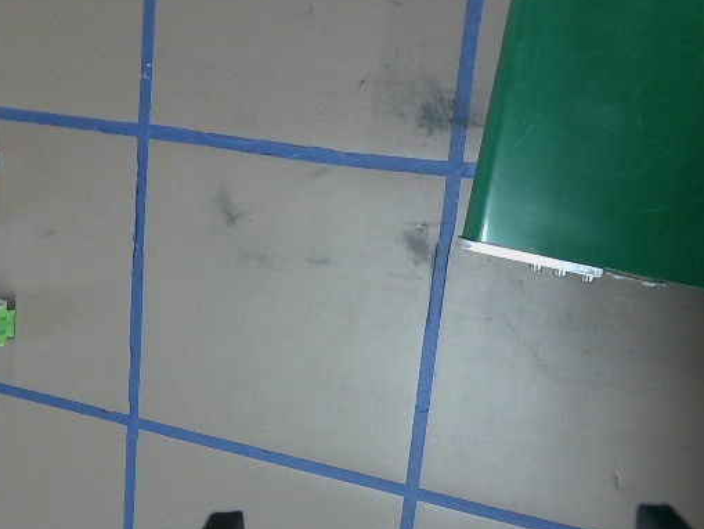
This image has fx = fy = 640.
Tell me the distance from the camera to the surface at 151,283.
The depth is 52.1 centimeters.
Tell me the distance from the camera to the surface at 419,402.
The depth is 46.0 centimeters.
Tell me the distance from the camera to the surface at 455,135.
The depth is 42.8 centimeters.
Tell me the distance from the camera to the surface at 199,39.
The depth is 48.0 centimeters.
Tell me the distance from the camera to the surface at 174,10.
The depth is 48.4 centimeters.
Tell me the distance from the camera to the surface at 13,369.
The depth is 57.9 centimeters.
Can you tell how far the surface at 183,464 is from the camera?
Maybe 53.4 centimeters.
